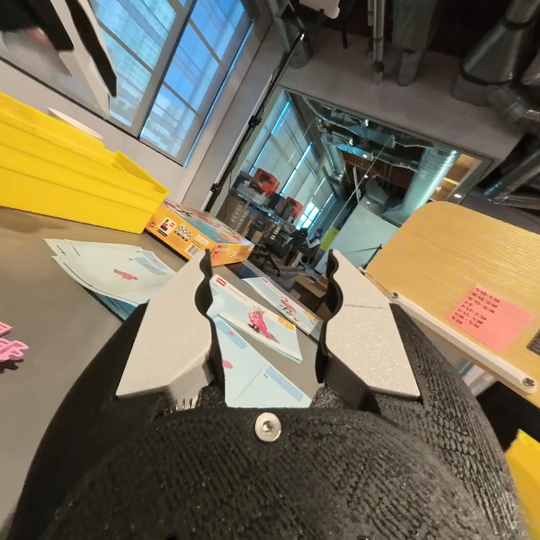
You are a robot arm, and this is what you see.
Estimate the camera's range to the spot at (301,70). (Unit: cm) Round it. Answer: 303 centimetres.
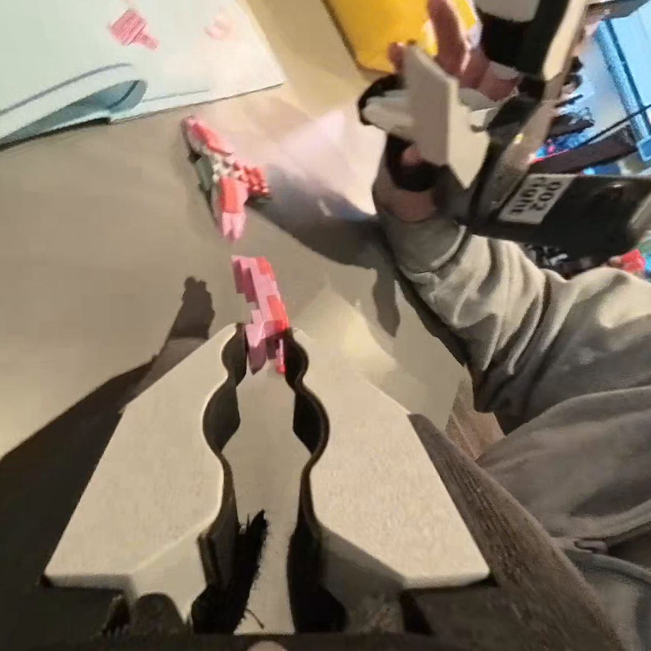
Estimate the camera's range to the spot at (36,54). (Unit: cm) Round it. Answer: 14 centimetres.
